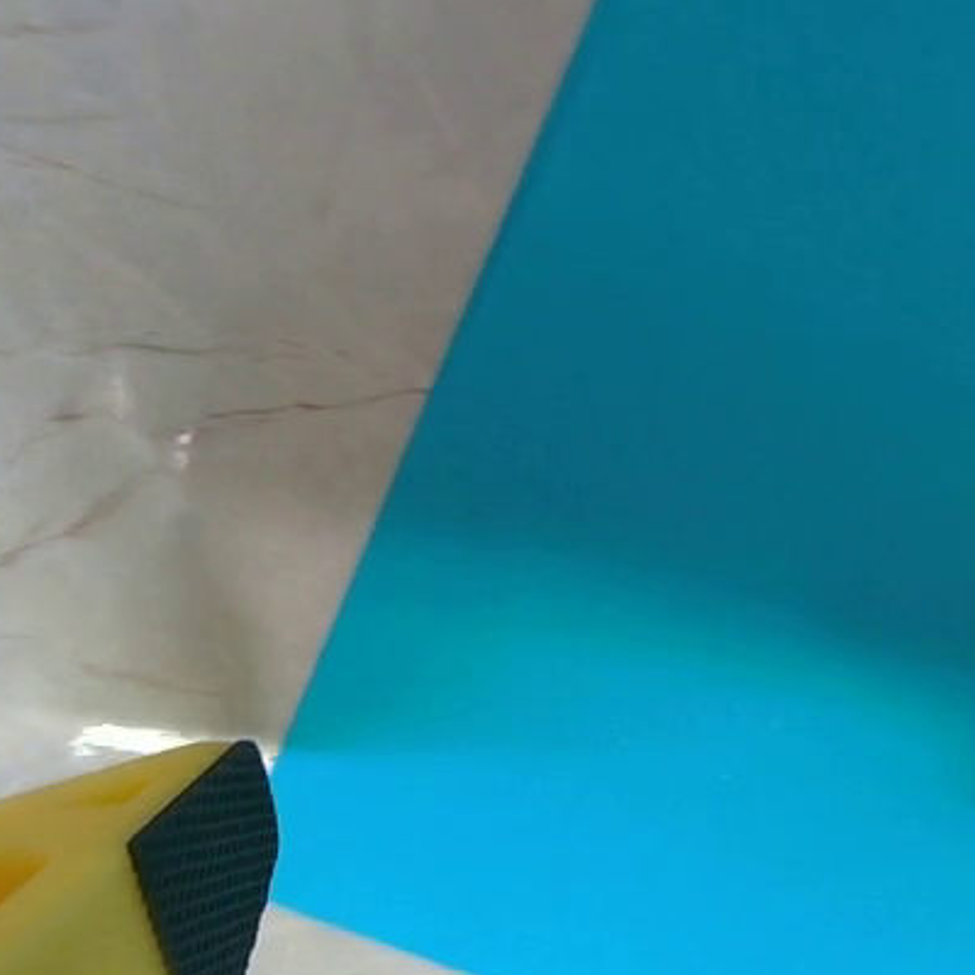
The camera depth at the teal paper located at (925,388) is 8.2 centimetres.
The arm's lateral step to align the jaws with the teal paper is 2.5 centimetres to the right.
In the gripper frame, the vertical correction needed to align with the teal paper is 3.9 centimetres up.
